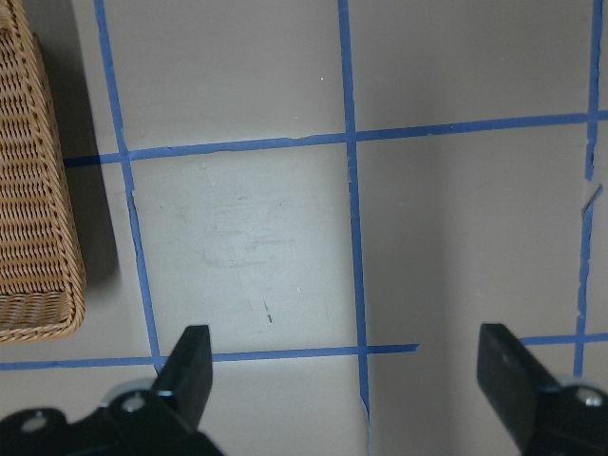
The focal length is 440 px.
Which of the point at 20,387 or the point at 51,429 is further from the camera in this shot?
the point at 20,387

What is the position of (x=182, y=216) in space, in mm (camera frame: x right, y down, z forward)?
(-140, -11, 482)

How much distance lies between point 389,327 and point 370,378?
0.221ft

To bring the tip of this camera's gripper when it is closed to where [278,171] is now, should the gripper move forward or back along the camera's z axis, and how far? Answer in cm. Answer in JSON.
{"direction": "forward", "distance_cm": 30.7}

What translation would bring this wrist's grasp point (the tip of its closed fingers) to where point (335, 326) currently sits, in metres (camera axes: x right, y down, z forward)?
(0.016, 0.074, 0.342)

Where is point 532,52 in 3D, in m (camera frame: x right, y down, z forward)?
(0.213, -0.168, 0.428)

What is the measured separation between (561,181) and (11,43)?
1.847 ft

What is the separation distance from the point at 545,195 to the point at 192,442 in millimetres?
466

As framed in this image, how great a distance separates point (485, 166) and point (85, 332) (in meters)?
0.483

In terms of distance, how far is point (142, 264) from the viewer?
0.496m

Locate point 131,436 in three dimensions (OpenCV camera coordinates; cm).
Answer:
(-3.5, 4.1, 8.7)

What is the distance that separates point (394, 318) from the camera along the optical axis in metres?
0.496

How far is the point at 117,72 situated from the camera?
452mm

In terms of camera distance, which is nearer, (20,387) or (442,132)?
(442,132)

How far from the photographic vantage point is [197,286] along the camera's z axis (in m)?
0.499

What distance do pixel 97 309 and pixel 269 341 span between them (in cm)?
20.2

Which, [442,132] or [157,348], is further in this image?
[157,348]

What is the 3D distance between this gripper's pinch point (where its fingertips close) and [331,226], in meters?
0.320

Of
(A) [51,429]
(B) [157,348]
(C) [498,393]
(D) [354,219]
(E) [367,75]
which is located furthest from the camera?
(B) [157,348]

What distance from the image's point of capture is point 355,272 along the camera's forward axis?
19.13 inches

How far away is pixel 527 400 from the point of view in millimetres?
111

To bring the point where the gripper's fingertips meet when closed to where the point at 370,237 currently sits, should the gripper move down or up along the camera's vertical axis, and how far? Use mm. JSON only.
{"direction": "up", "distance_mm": 26}

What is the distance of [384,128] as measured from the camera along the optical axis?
451 mm

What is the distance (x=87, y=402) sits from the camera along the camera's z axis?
1.769 ft

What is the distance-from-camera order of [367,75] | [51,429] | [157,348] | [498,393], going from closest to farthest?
[51,429] < [498,393] < [367,75] < [157,348]

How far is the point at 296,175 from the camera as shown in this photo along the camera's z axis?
46.6 cm

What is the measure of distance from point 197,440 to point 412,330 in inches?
17.52
